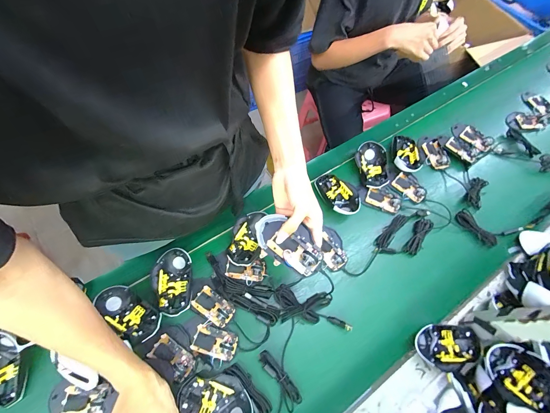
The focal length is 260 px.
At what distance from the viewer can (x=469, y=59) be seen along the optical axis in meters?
0.934

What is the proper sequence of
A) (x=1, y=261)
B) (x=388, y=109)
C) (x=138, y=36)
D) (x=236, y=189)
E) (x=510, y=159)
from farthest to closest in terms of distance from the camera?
(x=388, y=109) → (x=510, y=159) → (x=236, y=189) → (x=1, y=261) → (x=138, y=36)

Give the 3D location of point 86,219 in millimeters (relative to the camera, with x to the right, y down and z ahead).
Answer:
(-271, 18, 371)

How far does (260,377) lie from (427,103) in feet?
2.800

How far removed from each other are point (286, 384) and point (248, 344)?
0.306 ft

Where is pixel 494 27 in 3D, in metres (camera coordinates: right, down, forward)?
(0.930, -0.760, 1.096)

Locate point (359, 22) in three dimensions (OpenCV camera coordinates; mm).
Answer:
(260, -565, 795)

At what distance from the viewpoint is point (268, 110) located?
15.63 inches

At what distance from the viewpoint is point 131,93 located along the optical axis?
8.39 inches

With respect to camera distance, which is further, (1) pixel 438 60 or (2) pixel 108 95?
(1) pixel 438 60

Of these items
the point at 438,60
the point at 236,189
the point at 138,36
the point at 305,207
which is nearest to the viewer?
the point at 138,36

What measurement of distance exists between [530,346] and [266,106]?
1.955 ft

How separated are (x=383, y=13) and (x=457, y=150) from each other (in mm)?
474

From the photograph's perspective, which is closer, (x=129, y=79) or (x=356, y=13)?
(x=129, y=79)

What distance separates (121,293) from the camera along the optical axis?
49.3 centimetres

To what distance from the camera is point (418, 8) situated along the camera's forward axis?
81.3cm

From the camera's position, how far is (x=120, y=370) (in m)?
0.360

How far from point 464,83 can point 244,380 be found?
1.017 m

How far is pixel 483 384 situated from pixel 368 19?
37.15 inches

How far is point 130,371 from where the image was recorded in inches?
14.45

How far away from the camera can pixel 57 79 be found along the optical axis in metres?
0.167

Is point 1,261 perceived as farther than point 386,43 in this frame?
No

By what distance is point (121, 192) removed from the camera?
346mm
